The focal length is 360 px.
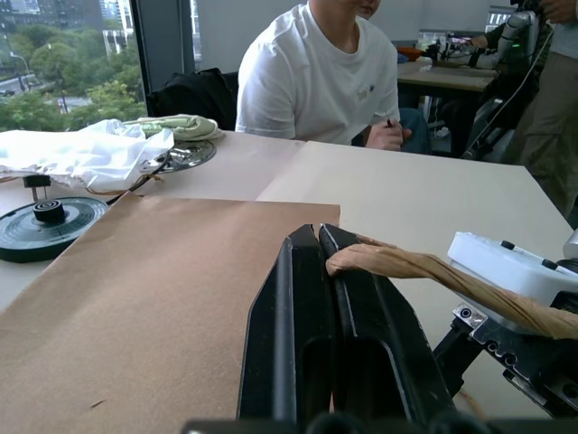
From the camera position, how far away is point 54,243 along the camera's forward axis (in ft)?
1.093

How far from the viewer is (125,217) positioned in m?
0.208

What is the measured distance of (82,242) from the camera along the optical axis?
0.191 metres

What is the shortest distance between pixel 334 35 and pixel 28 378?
2.768ft

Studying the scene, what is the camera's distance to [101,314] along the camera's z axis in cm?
15.2

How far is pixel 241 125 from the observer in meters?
0.835

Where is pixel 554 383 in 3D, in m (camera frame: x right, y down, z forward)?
(0.103, 0.062, 0.135)

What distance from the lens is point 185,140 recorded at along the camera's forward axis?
65.1 centimetres

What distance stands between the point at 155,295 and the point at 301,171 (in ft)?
1.384

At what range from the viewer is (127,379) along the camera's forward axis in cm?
12.7

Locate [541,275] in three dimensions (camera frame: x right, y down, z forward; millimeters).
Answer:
(92, 19, 127)

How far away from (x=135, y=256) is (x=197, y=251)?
0.032 metres

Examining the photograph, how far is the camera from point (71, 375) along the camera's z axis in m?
0.130

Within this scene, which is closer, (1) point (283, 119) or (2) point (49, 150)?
(2) point (49, 150)

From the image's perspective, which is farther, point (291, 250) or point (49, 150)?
point (49, 150)

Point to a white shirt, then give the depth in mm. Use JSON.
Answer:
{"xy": [315, 73], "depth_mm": 804}

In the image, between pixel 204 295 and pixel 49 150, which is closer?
pixel 204 295
